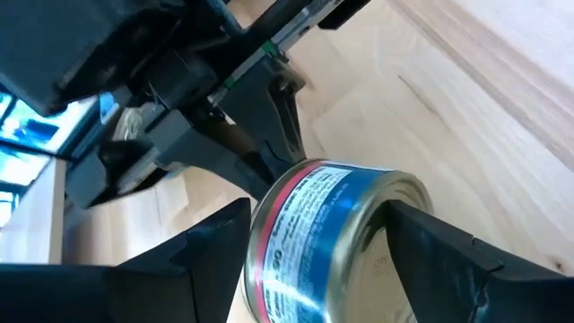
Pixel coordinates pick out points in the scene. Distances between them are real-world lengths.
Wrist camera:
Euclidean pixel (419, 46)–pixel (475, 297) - 16 cm
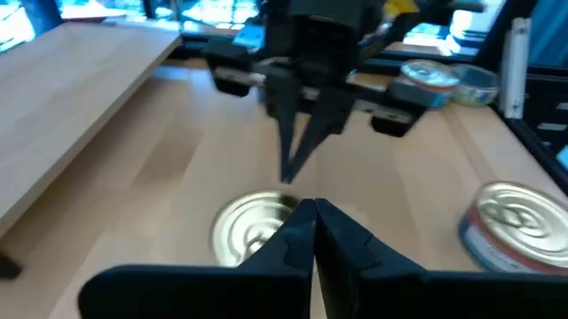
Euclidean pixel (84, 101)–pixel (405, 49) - 53 cm
